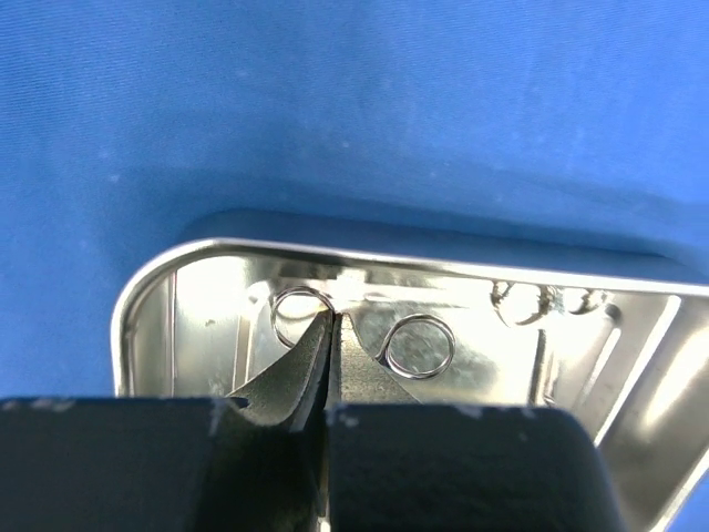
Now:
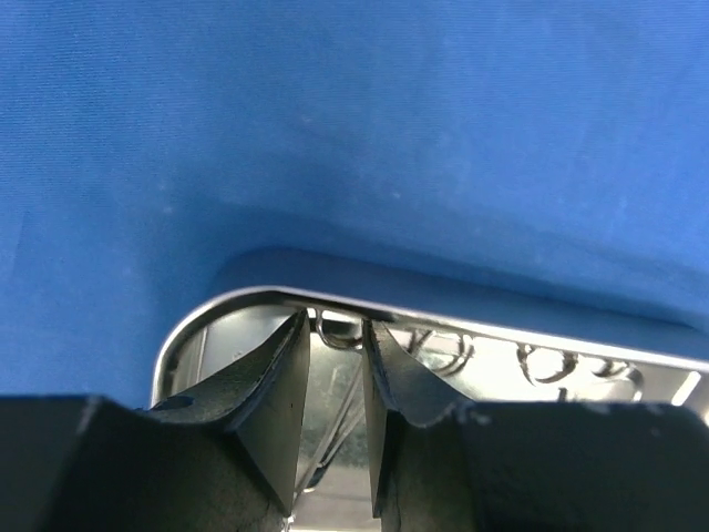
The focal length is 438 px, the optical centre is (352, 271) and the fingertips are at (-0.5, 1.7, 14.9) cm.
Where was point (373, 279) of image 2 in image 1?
[331, 232]
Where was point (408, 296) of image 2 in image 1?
[365, 242]
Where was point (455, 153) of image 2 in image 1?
[400, 95]
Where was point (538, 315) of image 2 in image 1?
[506, 254]
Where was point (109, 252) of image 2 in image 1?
[62, 227]
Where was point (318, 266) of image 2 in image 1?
[274, 223]
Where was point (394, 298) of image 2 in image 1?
[351, 245]
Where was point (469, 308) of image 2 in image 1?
[429, 252]
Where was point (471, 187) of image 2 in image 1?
[421, 130]
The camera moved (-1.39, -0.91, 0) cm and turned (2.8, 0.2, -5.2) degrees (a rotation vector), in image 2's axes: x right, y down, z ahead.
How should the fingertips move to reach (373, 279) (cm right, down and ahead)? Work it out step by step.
Same point in image 1: (331, 232)
Lens distortion: small
Corrected for the turn = (331, 232) rotated by (-2.8, -0.2, 5.2) degrees = (332, 252)
Disparity in x = 332 - 373 = -41 px
Pixels from centre = 332 - 352 = -20 px
Depth = (focal length * move right - pixels from centre * move ahead) / disparity = (438 * (-1.39) - (-20) * 0) / (-41) = (-608.82 - 0) / (-41) = -608.82 / (-41) = 14.8 cm
Right of the camera = (x - centre x) * depth / focal length = (373 - 352) * 14.8 / 438 = 0.7 cm
Down from the camera = (y - centre y) * depth / focal length = (279 - 271) * 14.8 / 438 = 0.3 cm
Offset = (right, down, depth) - fingertips = (0.7, 0.3, 14.8) - (-0.5, 1.7, 14.9) = (1.2, -1.4, -0.1) cm
Would the fingertips close on that exact spot? maybe
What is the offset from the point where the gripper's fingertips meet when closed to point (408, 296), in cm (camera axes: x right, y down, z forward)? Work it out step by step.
Same point in image 1: (365, 242)
Lens distortion: small
Corrected for the turn = (365, 242) rotated by (-2.8, -0.2, 5.2) degrees = (365, 265)
Disparity in x = 365 - 408 = -43 px
Pixels from centre = 365 - 352 = 13 px
Depth = (focal length * move right - pixels from centre * move ahead) / disparity = (438 * (-1.39) - 13 * 0) / (-43) = (-608.82 - 0) / (-43) = -608.82 / (-43) = 14.2 cm
Right of the camera = (x - centre x) * depth / focal length = (408 - 352) * 14.2 / 438 = 1.8 cm
Down from the camera = (y - centre y) * depth / focal length = (296 - 271) * 14.2 / 438 = 0.8 cm
Offset = (right, down, depth) - fingertips = (1.8, 0.8, 14.2) - (-0.5, 1.7, 14.9) = (2.3, -0.9, -0.7) cm
Would the fingertips close on that exact spot? maybe
